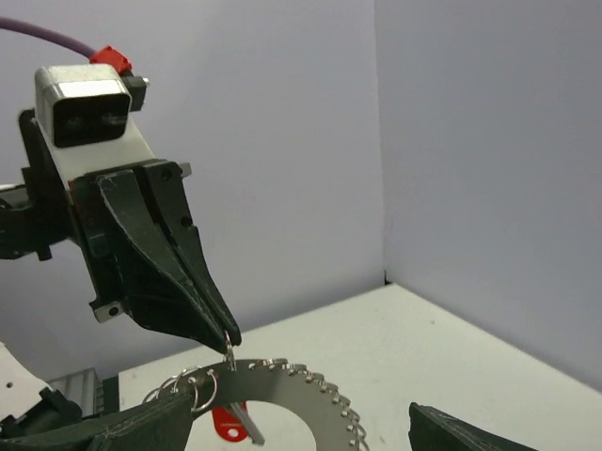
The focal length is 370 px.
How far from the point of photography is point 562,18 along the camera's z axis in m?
0.455

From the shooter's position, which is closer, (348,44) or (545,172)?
(545,172)

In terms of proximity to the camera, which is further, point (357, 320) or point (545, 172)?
point (357, 320)

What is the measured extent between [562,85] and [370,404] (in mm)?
508

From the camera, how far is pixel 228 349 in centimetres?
19.7

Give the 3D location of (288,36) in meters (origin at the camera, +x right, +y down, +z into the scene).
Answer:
(-0.020, -0.348, 0.681)

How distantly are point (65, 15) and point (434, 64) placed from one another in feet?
1.939

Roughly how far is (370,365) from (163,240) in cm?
51.2

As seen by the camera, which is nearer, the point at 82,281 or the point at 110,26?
the point at 110,26

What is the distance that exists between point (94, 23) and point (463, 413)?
787 millimetres

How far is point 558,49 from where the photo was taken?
0.466m

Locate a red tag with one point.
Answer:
(224, 423)

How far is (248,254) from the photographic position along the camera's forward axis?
0.765 m

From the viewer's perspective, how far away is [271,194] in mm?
750

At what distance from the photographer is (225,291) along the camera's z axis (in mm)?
769

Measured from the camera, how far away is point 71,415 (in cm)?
43.5

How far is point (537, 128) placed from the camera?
0.513m

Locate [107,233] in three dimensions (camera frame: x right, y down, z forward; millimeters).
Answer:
(-107, 5, 206)
